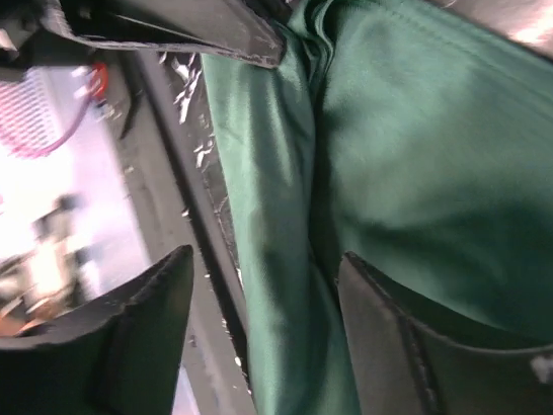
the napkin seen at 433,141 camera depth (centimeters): 12.4
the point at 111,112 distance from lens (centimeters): 37.4
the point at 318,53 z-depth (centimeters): 14.9
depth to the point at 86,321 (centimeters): 7.9
